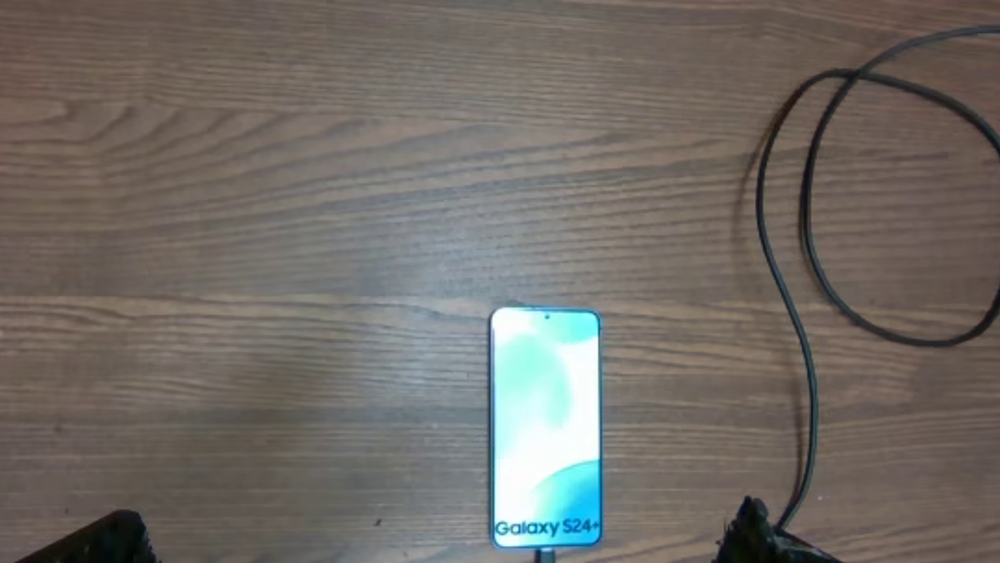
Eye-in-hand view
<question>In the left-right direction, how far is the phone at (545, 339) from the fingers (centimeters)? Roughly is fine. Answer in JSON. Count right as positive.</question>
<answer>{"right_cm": 7}</answer>
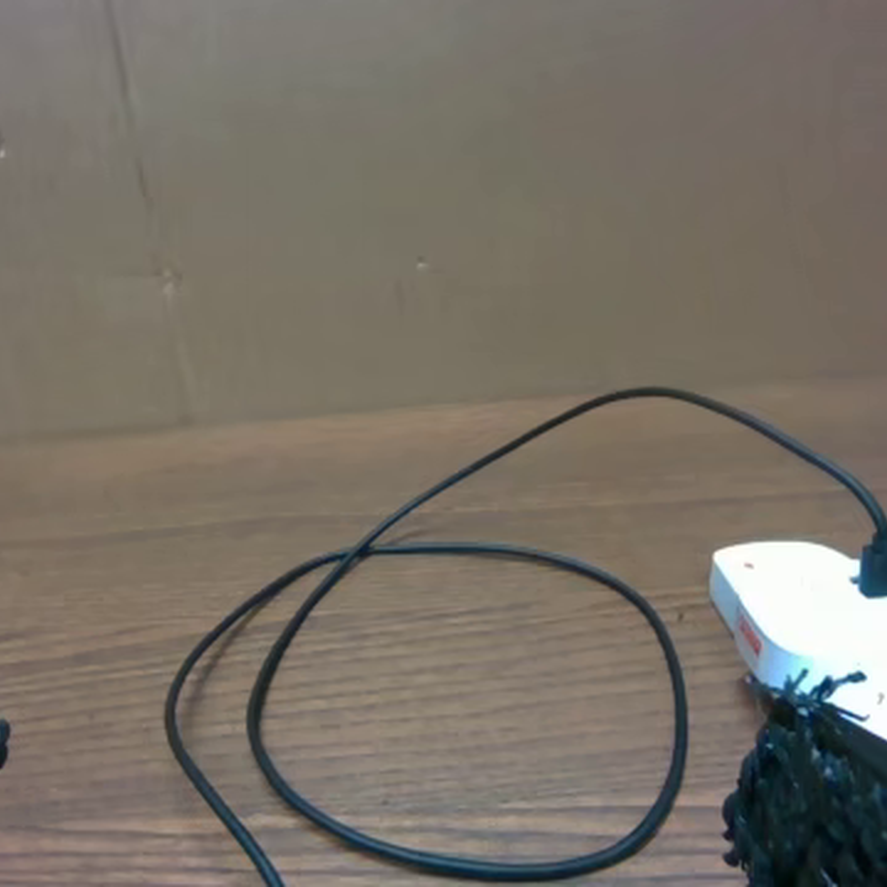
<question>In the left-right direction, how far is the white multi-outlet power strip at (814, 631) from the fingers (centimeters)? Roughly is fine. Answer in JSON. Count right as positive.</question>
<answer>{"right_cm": 16}</answer>
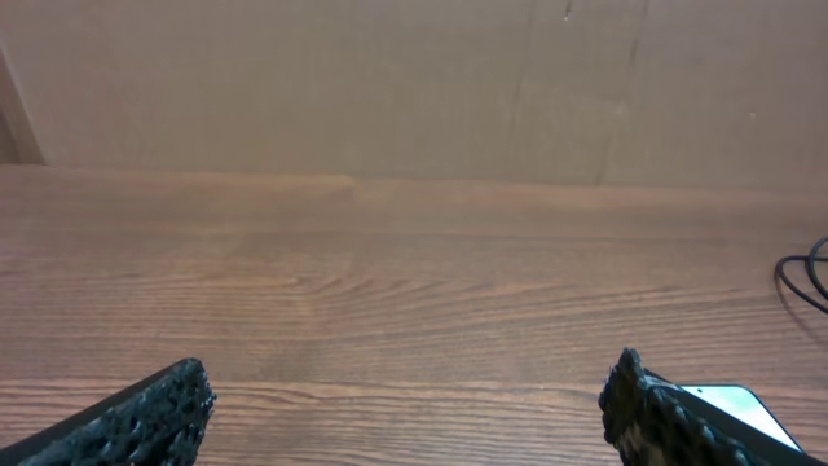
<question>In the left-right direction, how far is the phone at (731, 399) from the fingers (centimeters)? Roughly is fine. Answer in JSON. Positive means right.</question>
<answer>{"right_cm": 22}</answer>
